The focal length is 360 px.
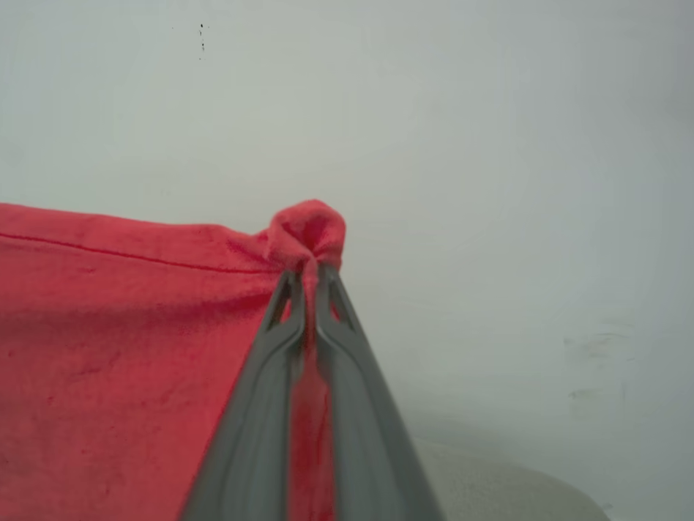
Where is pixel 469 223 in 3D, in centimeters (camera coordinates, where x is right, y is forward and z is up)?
(17.6, 54.0, 5.3)

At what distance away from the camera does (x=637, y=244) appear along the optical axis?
0.51 metres

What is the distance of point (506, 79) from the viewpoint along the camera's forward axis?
18.19 inches

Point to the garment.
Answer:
[57,326]

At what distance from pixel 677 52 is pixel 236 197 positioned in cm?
60.0

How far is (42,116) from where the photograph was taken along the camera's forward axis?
1.942 feet

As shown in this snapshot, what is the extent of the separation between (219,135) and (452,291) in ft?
1.47

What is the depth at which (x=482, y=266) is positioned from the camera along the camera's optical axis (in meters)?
0.56

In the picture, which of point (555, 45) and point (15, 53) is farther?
point (15, 53)

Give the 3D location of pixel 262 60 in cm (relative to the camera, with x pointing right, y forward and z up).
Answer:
(-12.2, 50.0, 29.0)

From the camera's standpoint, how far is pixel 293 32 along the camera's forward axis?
47.9 cm

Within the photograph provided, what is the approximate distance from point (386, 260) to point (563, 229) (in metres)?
0.25

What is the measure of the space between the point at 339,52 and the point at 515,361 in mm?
547

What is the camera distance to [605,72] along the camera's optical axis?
0.44 m

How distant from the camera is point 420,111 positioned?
493 millimetres

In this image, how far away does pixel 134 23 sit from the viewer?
1.658 feet

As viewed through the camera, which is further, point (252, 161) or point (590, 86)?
point (252, 161)

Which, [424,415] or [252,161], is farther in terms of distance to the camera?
[424,415]

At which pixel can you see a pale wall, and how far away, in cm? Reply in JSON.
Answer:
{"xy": [496, 141], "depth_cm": 49.2}
